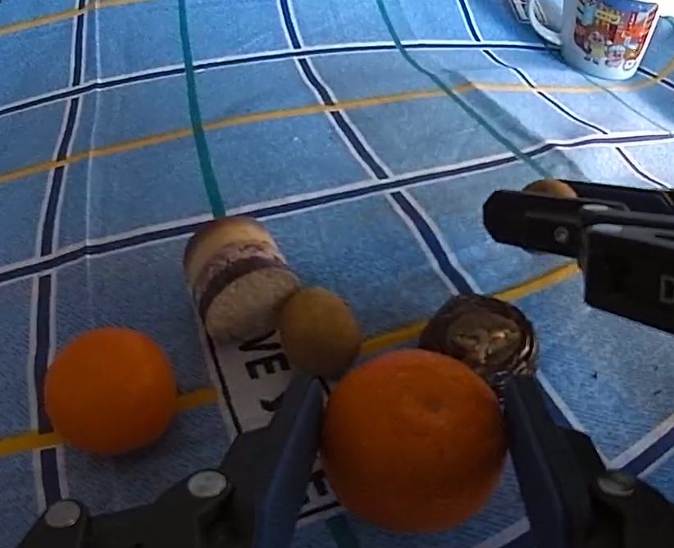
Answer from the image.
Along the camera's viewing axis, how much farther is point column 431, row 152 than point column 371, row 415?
Approx. 14.6 centimeters.
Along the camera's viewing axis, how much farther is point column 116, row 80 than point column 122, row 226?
Approx. 8.9 centimeters.
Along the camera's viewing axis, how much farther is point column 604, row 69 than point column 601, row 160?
Approx. 10.8 centimeters.
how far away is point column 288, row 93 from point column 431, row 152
Approx. 9.8 centimeters.
